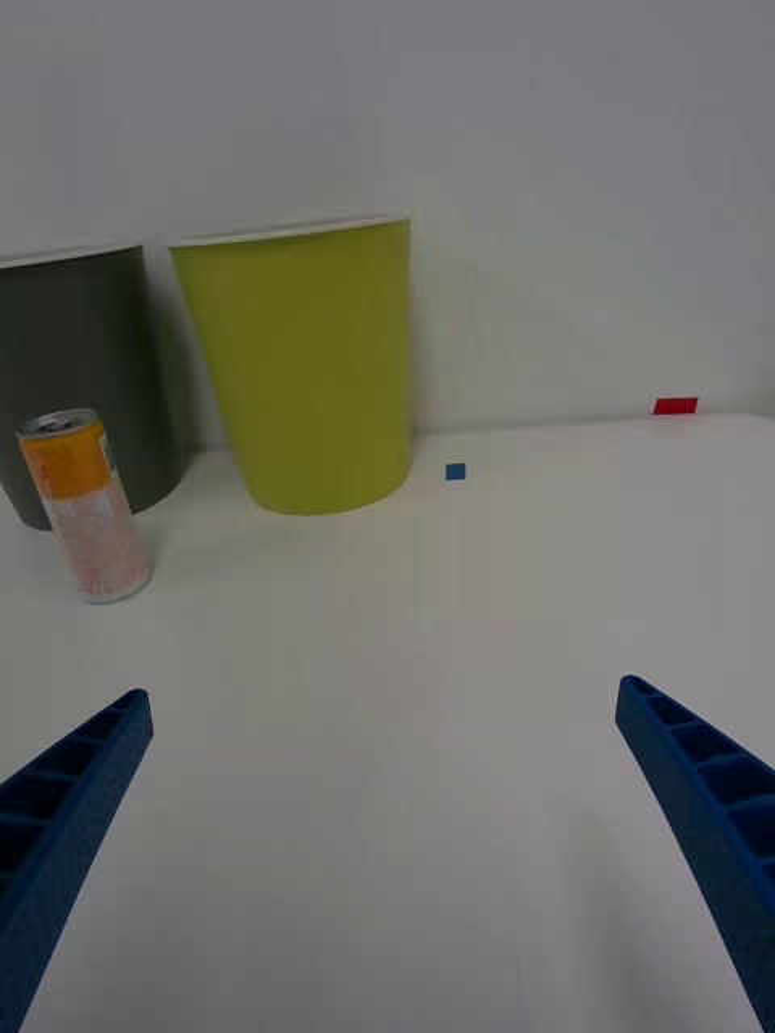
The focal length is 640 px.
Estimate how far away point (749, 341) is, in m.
0.645
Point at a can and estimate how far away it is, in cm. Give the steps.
Location: (86, 502)
Endpoints: (53, 413), (117, 599)
Apparent size = √((117 - 53)² + (599 - 413)²) = 197 px
Physical size ≈ 13.8 cm
Distance = focal length × physical size / apparent size = 640 × 13.8 / 197 = 44.8 cm
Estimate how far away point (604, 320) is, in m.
0.640
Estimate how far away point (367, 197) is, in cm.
59.3
